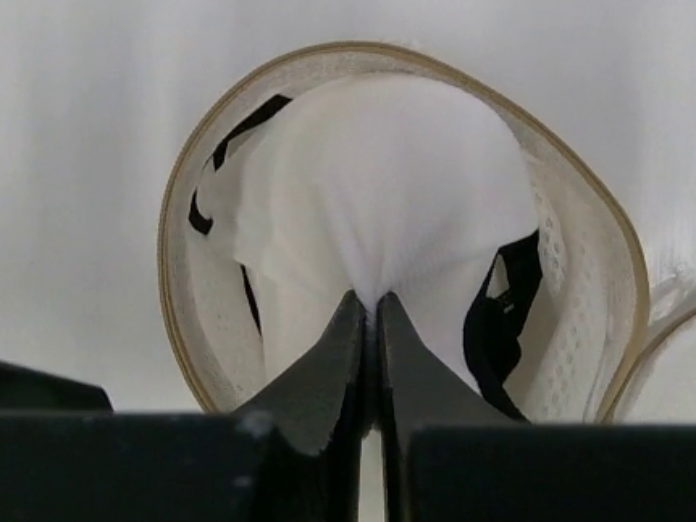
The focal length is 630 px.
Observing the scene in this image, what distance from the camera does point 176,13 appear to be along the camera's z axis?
295mm

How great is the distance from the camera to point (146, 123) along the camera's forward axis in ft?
0.986

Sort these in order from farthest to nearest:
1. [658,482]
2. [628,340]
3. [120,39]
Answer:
1. [120,39]
2. [628,340]
3. [658,482]

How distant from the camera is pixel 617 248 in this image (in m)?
0.250

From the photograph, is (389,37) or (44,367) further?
(44,367)

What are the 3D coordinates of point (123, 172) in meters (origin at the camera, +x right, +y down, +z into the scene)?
(-0.106, -0.042, 0.304)

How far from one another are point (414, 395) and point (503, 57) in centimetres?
20.8

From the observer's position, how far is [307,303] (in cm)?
15.3

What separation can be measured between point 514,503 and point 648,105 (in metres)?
0.256

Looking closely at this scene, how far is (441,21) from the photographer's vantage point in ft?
0.873

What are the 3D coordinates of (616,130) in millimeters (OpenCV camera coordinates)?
(110, -54, 251)

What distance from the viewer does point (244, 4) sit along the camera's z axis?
287 millimetres

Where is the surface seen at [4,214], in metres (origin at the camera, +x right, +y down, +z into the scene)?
(-0.170, -0.024, 0.321)

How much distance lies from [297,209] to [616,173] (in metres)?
0.155

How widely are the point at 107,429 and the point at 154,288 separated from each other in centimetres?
27.8

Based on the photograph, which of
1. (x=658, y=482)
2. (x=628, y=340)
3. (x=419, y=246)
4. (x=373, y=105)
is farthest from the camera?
(x=628, y=340)

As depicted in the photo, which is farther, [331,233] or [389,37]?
[389,37]

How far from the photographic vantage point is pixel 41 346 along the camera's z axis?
0.318 meters

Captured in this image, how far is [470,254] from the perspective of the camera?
6.08 inches

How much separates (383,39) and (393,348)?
196 millimetres

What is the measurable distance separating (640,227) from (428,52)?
0.376ft

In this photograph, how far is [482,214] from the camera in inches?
6.24

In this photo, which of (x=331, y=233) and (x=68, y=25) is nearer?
(x=331, y=233)
